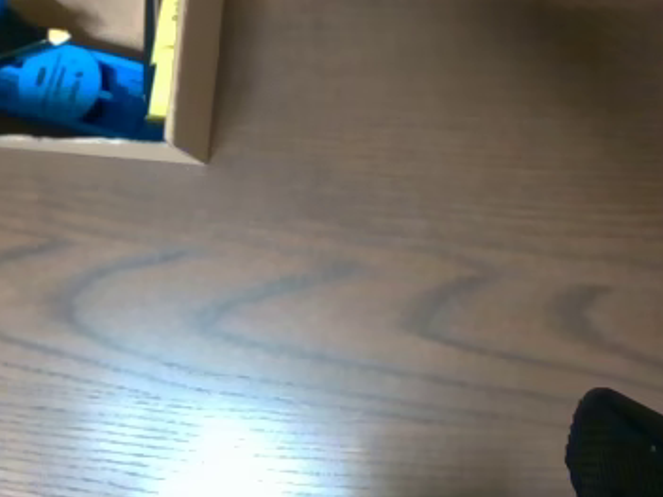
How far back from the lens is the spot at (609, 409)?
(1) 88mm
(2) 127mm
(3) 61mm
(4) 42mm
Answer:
(1)
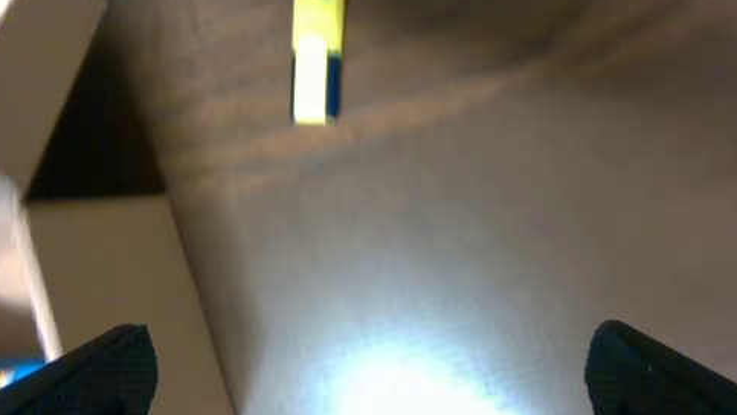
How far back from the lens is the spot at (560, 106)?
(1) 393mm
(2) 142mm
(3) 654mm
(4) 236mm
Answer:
(4)
